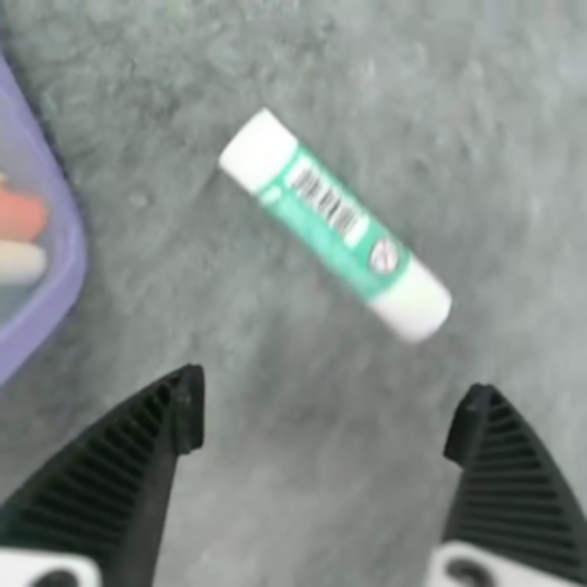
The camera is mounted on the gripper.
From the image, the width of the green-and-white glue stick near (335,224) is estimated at 0.020 metres.
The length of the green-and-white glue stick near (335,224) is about 0.084 metres.
